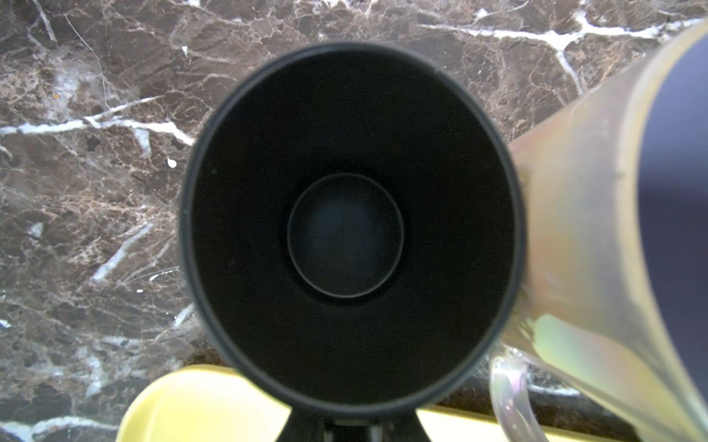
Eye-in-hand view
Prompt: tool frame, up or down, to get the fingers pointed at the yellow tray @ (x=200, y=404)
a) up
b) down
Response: b) down

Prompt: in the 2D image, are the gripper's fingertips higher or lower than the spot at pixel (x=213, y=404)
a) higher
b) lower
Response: a) higher

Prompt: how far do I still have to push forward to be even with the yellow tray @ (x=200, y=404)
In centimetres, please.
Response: 1.6 cm

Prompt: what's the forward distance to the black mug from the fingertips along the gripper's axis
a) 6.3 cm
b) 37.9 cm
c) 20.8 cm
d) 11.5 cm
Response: a) 6.3 cm

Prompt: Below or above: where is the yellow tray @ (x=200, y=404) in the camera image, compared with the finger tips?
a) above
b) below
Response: b) below

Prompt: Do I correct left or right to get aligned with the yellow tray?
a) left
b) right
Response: a) left

